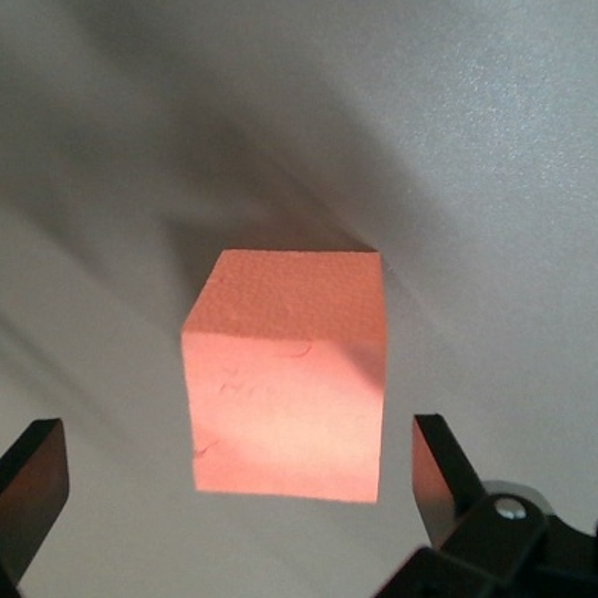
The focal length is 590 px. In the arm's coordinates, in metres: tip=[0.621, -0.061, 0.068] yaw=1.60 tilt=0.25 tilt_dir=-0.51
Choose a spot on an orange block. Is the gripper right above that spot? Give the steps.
Orange block: pixel (285, 326)
Going straight down, the gripper lands at: (251, 411)
Offset right in the picture ≈ 0.010 m
Offset up in the picture ≈ 0.026 m
Picture right, in the arm's axes = (cos(yaw), sin(yaw)) = (cos(1.60), sin(1.60)) = (-0.029, 1.000)
Picture up, in the arm's axes = (-sin(yaw), cos(yaw)) = (-1.000, -0.029)
Move = offset right × picture right + offset up × picture up = 0.010 × (-0.029, 1.000) + 0.026 × (-1.000, -0.029) = (-0.026, 0.009) m
Goal = tip + move = (0.621, -0.061) + (-0.026, 0.009) = (0.595, -0.052) m
Length of the move = √((-0.026)² + 0.009²) = 0.028 m
Lined up (within 0.02 m)? 0.028 ≥ 0.02, so no
